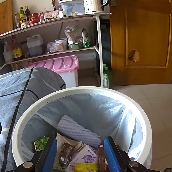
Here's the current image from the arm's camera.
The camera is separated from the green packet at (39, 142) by twenty-four centimetres.
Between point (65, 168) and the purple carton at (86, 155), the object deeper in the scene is the purple carton at (86, 155).
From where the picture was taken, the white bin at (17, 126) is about twenty centimetres away.
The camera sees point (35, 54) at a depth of one hundred twenty-three centimetres.
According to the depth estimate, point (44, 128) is twenty-seven centimetres from the camera.
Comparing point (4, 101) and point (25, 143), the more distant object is point (4, 101).
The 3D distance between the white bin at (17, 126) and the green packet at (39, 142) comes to six centimetres.
